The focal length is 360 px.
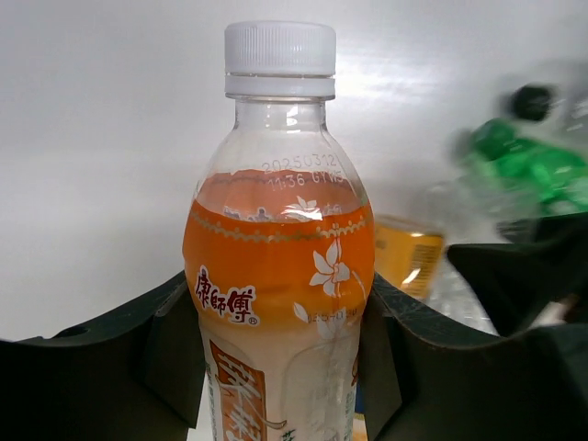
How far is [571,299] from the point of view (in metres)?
0.212

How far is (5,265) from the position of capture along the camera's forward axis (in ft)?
0.884

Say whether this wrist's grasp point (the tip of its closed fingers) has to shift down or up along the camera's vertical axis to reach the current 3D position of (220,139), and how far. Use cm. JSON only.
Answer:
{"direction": "up", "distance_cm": 8.3}

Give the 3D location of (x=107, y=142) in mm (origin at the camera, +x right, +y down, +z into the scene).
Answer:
(-141, -62, 265)

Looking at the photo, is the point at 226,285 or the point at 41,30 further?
the point at 41,30

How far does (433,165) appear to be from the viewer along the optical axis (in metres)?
0.312

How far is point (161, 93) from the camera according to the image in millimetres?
265

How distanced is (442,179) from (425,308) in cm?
25.2

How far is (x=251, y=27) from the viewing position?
0.292 feet

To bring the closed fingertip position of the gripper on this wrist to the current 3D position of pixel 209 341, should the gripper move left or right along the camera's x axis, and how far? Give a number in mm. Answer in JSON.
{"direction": "left", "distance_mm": 19}

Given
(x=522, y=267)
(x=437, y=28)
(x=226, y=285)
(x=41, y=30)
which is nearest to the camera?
(x=226, y=285)

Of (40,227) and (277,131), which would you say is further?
(40,227)

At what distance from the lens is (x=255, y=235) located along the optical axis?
88 mm

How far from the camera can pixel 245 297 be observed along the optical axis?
0.292ft

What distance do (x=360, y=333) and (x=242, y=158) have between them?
0.216 feet

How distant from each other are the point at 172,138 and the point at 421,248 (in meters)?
0.201

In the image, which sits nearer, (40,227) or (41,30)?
(41,30)

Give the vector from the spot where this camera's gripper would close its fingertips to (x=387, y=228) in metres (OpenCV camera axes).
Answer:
(0.071, -0.014, 0.108)

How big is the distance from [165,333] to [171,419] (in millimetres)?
24

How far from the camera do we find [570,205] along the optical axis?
0.277 m

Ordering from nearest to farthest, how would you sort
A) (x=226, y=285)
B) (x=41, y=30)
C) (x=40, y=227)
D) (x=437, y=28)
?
1. (x=226, y=285)
2. (x=41, y=30)
3. (x=40, y=227)
4. (x=437, y=28)

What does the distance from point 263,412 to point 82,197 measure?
23.8 centimetres

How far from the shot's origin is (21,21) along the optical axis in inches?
9.55

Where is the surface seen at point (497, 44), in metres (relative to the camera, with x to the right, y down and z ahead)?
(0.170, -0.153, 0.301)

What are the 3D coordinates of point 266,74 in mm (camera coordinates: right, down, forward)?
(-8, -38, 91)

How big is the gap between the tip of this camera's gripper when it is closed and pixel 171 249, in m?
0.168

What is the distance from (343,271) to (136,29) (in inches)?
10.03
